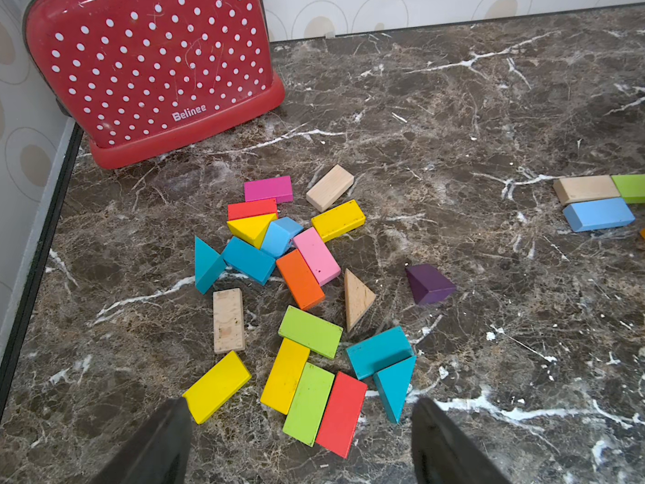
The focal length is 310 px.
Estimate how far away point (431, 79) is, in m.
0.48
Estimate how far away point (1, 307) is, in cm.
39.3
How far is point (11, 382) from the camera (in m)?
0.34
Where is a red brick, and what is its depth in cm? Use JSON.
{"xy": [340, 413], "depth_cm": 27.9}
